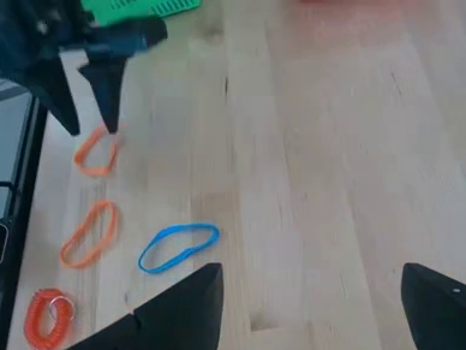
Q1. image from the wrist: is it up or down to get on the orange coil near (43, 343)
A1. Down.

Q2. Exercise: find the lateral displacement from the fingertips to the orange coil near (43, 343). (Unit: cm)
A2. Left by 21.8 cm.

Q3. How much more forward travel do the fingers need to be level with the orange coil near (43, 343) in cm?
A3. Approximately 18.0 cm.

